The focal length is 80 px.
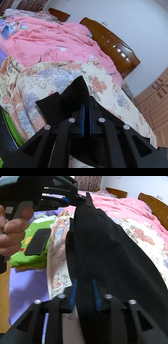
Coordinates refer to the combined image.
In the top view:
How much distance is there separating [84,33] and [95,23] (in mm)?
719

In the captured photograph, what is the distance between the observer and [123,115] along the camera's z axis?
355 millimetres

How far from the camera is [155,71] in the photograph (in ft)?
4.378

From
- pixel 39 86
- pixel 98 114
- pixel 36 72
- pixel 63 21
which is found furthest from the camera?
pixel 63 21

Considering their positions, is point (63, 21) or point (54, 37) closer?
point (54, 37)

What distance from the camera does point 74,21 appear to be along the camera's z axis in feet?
6.047

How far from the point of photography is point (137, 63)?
1446 millimetres

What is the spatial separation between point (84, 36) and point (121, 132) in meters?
1.235

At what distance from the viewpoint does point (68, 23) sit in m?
1.193

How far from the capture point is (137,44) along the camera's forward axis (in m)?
1.375

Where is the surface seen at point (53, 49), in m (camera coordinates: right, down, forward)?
(-0.175, -0.195, 0.400)

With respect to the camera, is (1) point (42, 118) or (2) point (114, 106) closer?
(1) point (42, 118)

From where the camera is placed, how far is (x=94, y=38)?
5.372 feet

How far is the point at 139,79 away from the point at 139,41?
937mm

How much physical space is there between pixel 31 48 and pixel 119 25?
201.1 centimetres

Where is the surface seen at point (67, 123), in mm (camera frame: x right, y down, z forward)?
(-16, 39, 73)

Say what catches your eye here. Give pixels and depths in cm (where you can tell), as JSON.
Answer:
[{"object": "wooden headboard", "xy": [113, 42], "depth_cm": 153.3}, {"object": "floral quilt", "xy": [61, 77], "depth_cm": 25.3}, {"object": "crumpled pink quilt", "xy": [48, 41], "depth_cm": 45.6}, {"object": "wardrobe", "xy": [165, 96]}]

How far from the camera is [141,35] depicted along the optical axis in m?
1.241
